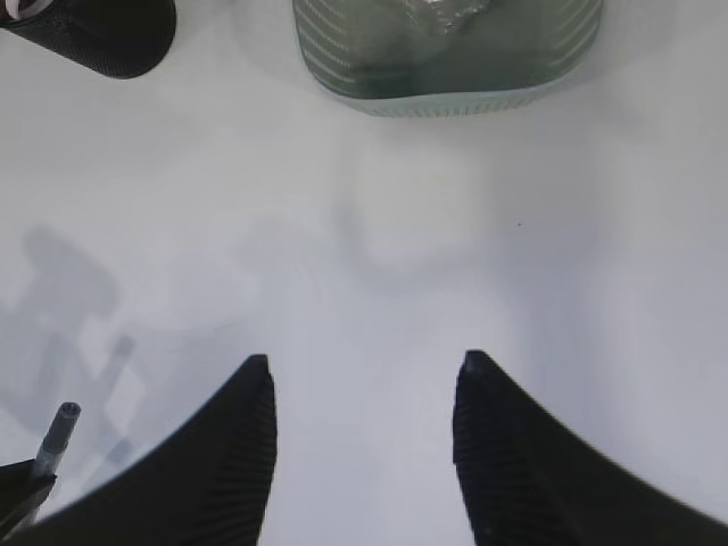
How should I move — left/right, up/down — so the gripper aims at the pale green woven basket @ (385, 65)?
Right 2.1 cm, up 3.2 cm.
How far is the pale green woven basket beyond where the jaws currently end, along the gripper axis?
28.3 cm.
